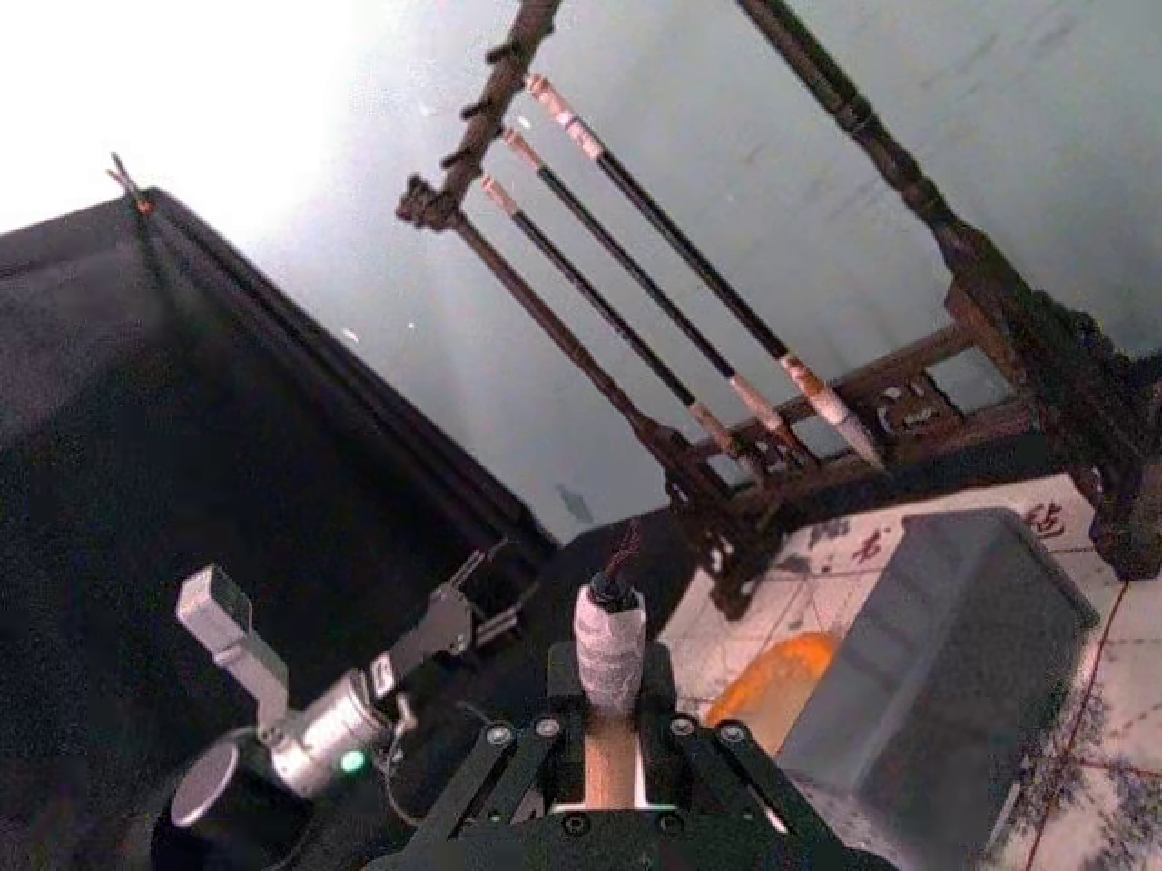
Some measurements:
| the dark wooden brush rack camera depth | 28.6 cm. |
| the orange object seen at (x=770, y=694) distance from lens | 36.6 cm. |
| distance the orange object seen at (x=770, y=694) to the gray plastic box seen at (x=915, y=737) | 15.2 cm. |
